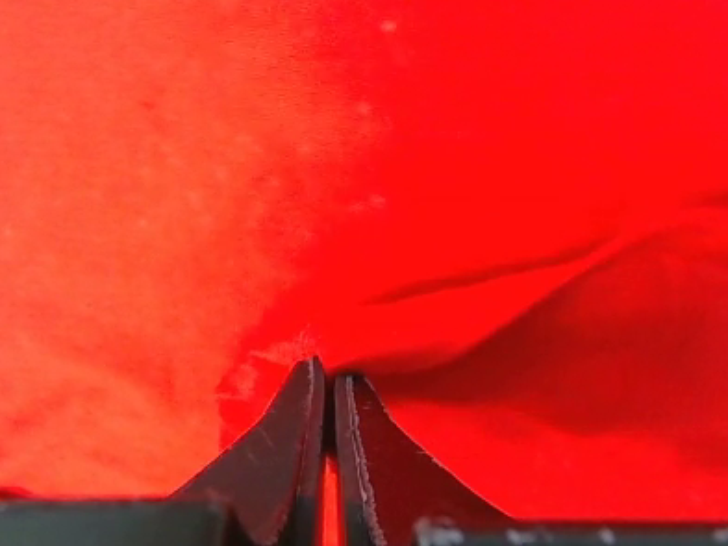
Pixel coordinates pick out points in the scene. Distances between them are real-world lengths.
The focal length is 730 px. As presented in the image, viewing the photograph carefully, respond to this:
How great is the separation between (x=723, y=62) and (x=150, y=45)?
118mm

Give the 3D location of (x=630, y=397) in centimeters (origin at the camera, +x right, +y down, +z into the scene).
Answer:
(5.4, 2.5, 14.9)

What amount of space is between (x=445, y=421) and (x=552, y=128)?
0.220 ft

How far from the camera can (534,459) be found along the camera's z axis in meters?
0.161

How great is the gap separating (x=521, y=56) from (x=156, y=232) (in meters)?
0.098

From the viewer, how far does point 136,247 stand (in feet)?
0.612

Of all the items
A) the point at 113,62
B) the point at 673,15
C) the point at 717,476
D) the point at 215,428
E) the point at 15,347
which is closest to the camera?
the point at 673,15

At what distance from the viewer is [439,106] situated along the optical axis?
5.75 inches

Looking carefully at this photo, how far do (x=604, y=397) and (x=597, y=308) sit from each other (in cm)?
2.1

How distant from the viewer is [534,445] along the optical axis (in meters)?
0.160

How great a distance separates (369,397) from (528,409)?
5.2cm

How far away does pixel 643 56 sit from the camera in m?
0.130

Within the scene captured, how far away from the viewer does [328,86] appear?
0.501ft

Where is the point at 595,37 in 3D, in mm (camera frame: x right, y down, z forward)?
(41, -42, 132)

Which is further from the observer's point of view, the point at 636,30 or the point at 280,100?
the point at 280,100

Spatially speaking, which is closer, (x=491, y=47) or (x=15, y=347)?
(x=491, y=47)

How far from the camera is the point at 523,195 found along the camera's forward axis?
0.465 feet

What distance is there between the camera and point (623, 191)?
0.135 m

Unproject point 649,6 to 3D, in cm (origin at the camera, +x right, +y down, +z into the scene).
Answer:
(4.9, -4.5, 12.6)

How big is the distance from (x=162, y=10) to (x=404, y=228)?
0.074 m

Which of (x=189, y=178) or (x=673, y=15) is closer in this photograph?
(x=673, y=15)

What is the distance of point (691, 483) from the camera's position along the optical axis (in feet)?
0.495

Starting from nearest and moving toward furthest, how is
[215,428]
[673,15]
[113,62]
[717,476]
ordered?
[673,15] → [717,476] → [113,62] → [215,428]
